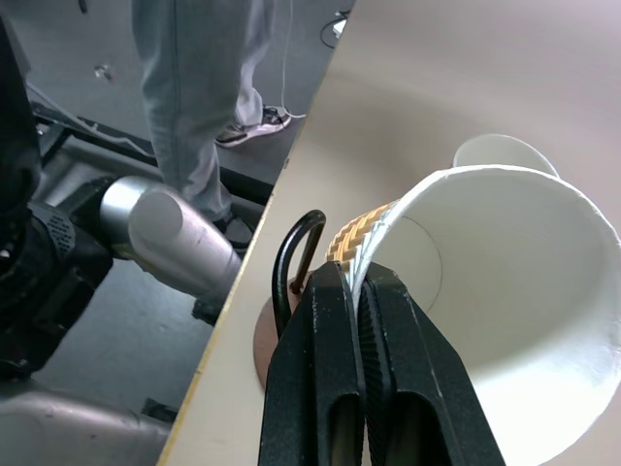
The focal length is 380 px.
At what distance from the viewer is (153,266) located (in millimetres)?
395

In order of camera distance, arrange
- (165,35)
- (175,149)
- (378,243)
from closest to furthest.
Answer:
1. (378,243)
2. (165,35)
3. (175,149)

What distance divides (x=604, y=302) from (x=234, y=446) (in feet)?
0.683

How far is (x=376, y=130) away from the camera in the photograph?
0.348 meters

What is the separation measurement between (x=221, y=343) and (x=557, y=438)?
0.649 feet

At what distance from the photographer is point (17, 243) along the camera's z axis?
26.2 cm

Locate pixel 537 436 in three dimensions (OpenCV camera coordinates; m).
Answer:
(0.059, 0.053, 0.098)

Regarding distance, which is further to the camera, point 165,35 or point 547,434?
point 165,35

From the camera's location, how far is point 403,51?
1.325ft

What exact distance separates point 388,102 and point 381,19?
126 mm

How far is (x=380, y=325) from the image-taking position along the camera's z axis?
0.068 metres

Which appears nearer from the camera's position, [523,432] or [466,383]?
[466,383]

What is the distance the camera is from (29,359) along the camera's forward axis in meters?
0.305

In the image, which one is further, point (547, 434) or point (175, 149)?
point (175, 149)

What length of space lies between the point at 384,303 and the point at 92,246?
327 mm

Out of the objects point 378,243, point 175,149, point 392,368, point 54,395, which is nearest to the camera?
point 392,368

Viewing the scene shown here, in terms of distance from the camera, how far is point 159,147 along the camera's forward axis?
81.7 cm

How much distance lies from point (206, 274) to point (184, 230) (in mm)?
66

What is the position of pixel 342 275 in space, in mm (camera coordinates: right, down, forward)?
(7, 9, 79)

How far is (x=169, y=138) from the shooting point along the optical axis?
0.789m

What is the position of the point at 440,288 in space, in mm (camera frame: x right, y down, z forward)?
(55, 24, 159)

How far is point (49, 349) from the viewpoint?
31.3 centimetres

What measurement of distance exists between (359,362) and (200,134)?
0.814 meters
